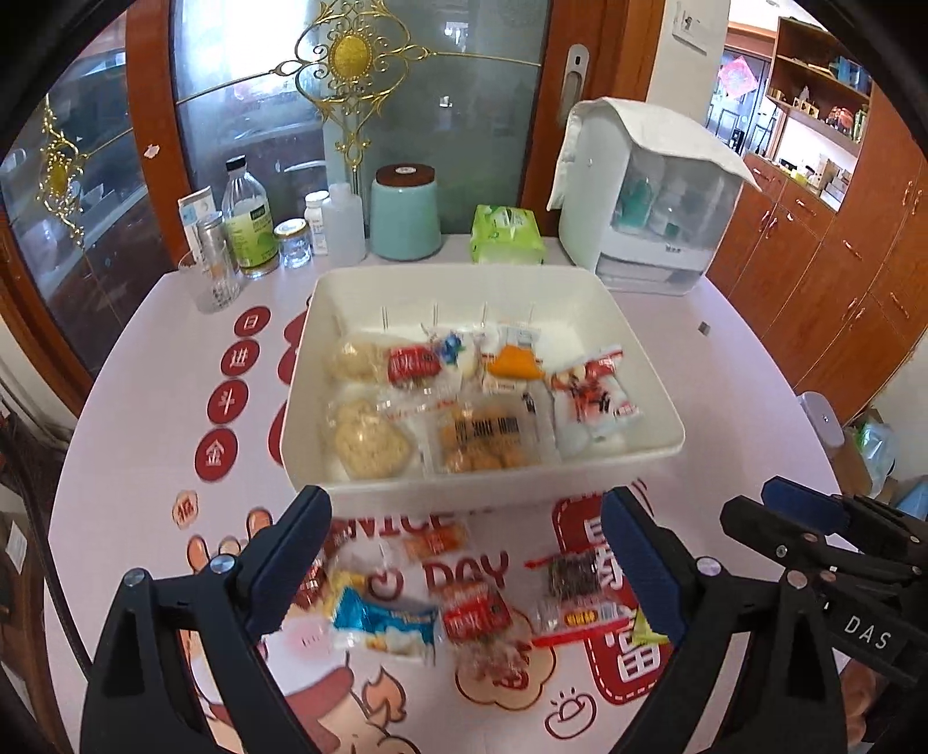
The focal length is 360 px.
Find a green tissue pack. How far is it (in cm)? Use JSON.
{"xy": [504, 234], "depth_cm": 46.1}
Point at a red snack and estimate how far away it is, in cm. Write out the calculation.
Pixel: (410, 362)
Edge pixels: (387, 366), (440, 361)
Apparent size = sqrt((440 - 387)**2 + (366 - 361)**2) = 53 px
Physical size ~ 4.8 cm
Depth = focal length * physical size / apparent size = 360 * 4.8 / 53 = 32.6 cm
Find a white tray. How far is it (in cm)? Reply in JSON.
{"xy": [578, 318], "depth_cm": 42.2}
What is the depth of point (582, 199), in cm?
45.5
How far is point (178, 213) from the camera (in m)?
0.407
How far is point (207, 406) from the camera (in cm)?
33.2
